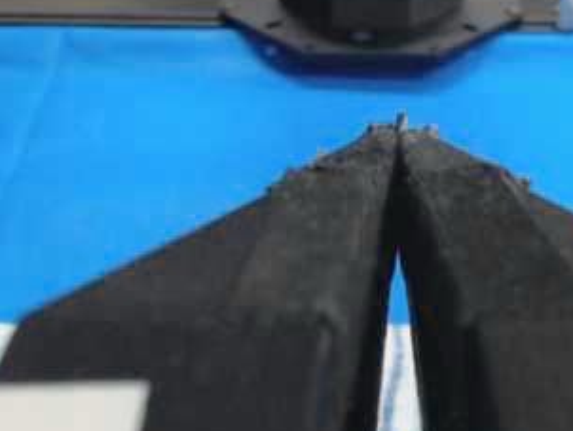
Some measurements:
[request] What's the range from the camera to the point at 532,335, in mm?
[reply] Roughly 78 mm.
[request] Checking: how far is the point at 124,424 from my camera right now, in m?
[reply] Roughly 0.072 m.
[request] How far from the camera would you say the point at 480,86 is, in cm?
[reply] Roughly 75.6 cm.
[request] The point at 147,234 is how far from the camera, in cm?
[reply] Roughly 63.9 cm.
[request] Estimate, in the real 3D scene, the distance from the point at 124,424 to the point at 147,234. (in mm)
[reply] Roughly 570 mm.
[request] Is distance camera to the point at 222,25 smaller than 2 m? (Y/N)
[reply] Y.
